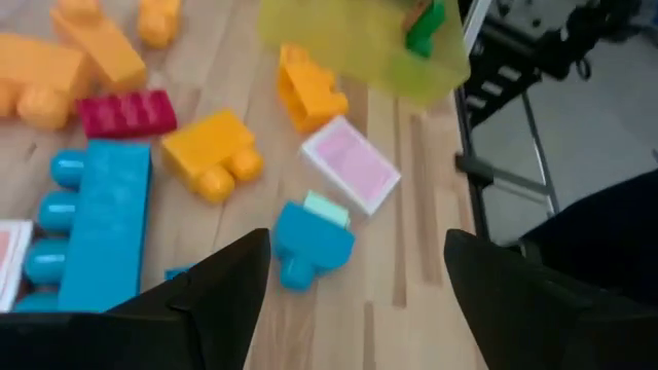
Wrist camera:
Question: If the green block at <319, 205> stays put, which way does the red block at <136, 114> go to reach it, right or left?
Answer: Right.

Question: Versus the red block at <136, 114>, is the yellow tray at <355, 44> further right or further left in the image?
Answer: Right.

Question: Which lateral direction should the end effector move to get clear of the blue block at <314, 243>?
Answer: Right.

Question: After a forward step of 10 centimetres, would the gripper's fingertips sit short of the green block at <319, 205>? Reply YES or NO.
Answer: YES.

